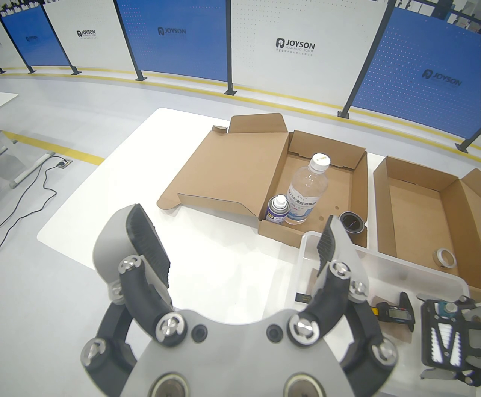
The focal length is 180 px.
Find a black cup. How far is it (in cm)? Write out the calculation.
Pixel: (352, 221)
Edge pixels: (346, 211), (359, 233)
Size in the image = sqrt((359 - 346)^2 + (233 - 211)^2) = 26 px
Actual size: about 5.0 cm
Depth = focal length * actual size / size in the image = 180 * 5.0 / 26 = 34.6 cm
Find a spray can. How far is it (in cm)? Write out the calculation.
Pixel: (277, 211)
Edge pixels: (273, 222), (282, 194)
Size in the image = sqrt((282 - 273)^2 + (222 - 194)^2) = 29 px
Actual size: about 6.0 cm
Depth = focal length * actual size / size in the image = 180 * 6.0 / 29 = 37.2 cm
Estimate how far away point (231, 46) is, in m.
1.996
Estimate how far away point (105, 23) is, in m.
2.155
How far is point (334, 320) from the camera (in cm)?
6.7
